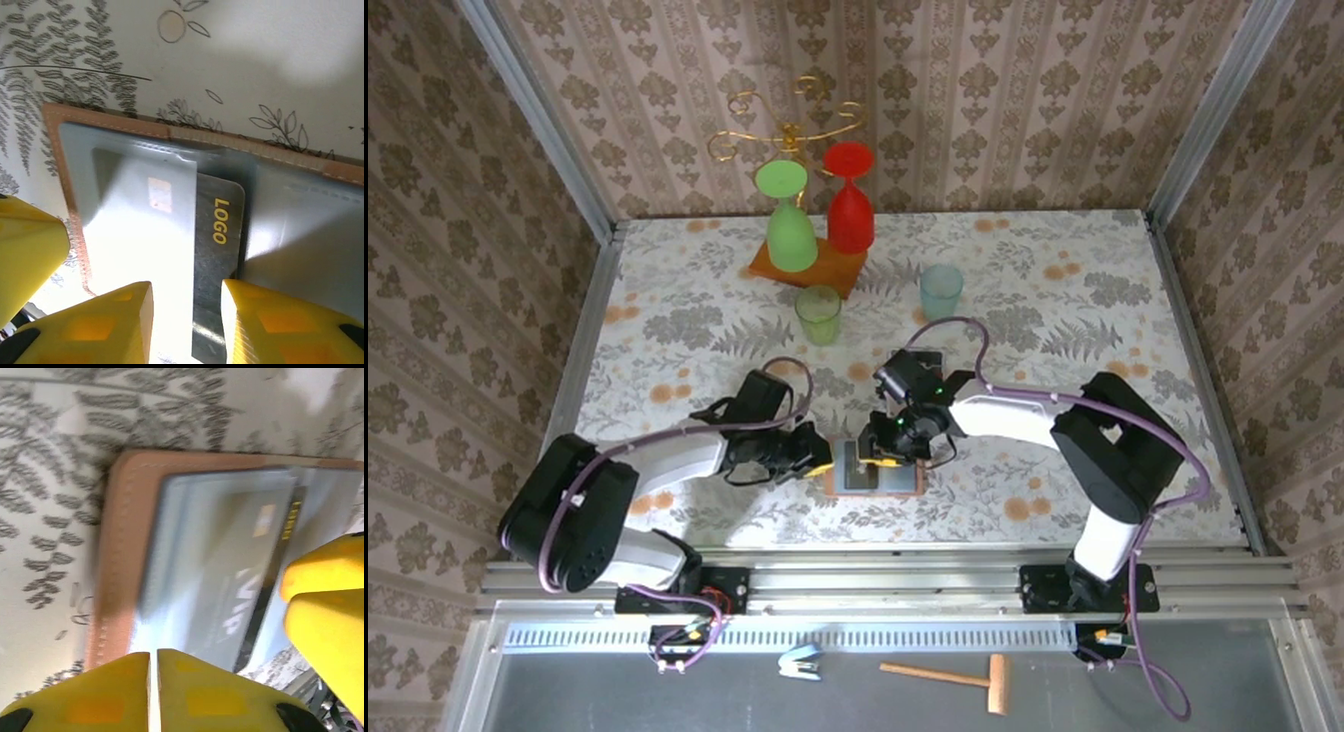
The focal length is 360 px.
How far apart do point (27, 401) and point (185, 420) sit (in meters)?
0.042

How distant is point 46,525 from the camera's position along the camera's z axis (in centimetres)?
7.3

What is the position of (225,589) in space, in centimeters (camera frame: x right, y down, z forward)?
(1.5, 1.4, 12.5)

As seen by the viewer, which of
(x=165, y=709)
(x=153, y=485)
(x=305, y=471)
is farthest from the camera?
(x=305, y=471)

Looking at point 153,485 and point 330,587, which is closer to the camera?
point 153,485

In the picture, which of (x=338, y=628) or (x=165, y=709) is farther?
(x=338, y=628)

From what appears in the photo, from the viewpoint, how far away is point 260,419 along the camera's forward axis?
4.49 inches

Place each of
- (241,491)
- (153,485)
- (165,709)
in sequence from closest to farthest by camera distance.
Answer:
(165,709) → (153,485) → (241,491)

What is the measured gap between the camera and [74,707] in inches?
2.70

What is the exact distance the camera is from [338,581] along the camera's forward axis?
0.463 feet

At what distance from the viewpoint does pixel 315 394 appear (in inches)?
5.24

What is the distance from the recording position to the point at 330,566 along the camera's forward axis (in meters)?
0.140

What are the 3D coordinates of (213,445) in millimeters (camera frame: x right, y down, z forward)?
(9, -30, 102)

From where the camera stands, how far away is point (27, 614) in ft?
0.260

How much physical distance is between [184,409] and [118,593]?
0.050 m

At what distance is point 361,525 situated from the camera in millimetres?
250

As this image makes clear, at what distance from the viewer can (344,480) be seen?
0.168 metres

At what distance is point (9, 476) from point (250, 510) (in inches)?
2.97

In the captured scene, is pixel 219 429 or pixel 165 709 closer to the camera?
pixel 165 709

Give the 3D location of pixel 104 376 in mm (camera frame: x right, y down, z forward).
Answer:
(-16, -35, 69)

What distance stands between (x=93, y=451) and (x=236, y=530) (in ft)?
0.186

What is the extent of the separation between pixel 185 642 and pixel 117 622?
0.112ft

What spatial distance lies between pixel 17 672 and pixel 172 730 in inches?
1.84
